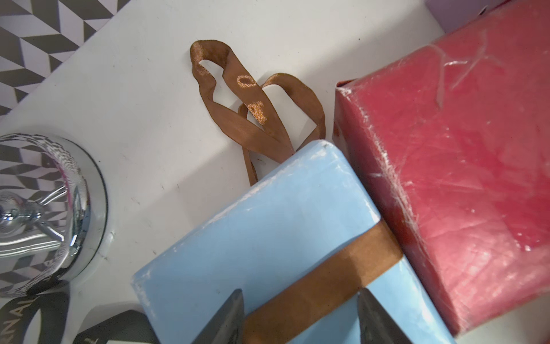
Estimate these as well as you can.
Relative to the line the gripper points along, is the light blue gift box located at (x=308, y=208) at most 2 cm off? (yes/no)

No.

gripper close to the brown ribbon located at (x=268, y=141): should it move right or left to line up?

Left.

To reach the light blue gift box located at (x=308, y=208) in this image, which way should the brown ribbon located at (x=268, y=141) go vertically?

Down.

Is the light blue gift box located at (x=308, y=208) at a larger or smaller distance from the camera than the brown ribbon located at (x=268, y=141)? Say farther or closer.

Closer.

